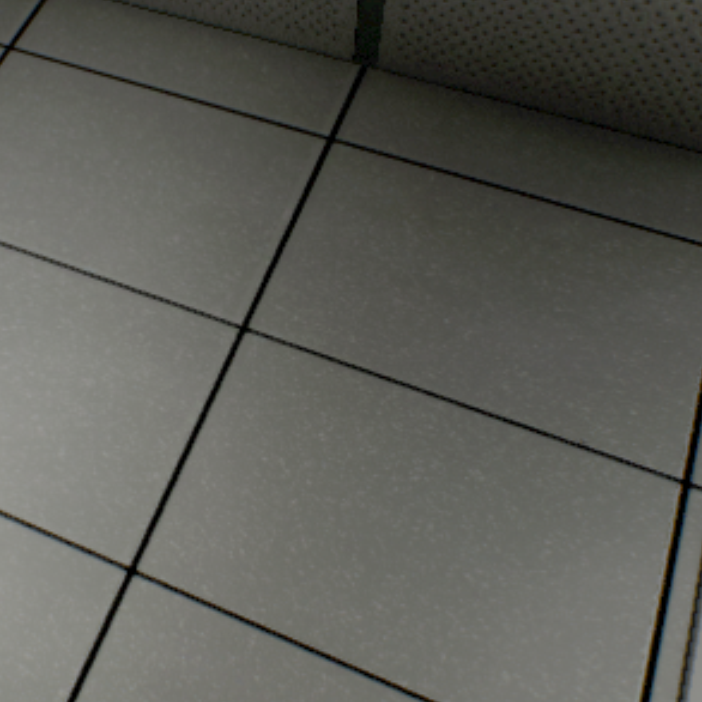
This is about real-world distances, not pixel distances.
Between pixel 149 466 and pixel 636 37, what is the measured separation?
1.18 m

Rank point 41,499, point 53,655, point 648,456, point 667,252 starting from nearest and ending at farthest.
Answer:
1. point 53,655
2. point 41,499
3. point 648,456
4. point 667,252

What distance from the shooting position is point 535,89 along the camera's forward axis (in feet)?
5.42

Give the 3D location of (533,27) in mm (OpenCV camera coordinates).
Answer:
(336, -621, 1519)

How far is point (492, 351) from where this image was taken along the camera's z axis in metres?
1.48

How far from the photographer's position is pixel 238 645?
4.04ft

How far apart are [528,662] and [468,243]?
2.52 ft

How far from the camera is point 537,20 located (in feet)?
4.93

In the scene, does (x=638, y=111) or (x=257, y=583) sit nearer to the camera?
(x=257, y=583)

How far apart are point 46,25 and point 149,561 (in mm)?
1309

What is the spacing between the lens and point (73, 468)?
52.2 inches

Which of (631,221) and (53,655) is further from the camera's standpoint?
(631,221)

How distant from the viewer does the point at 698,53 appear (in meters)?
1.47

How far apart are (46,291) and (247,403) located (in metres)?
0.48

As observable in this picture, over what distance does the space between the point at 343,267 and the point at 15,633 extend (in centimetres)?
89

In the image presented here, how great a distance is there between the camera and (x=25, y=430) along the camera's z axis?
1.35 meters

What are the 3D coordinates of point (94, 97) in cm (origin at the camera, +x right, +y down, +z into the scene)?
(-59, -58, 168)

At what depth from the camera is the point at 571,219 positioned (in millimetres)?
1609

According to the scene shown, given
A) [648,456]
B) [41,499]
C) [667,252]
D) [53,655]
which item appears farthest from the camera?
[667,252]

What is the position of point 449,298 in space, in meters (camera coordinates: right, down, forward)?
(0.18, -0.10, 1.52)

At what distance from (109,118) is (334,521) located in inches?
40.0

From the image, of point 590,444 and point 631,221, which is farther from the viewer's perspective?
point 631,221

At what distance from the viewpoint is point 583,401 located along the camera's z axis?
1448 millimetres
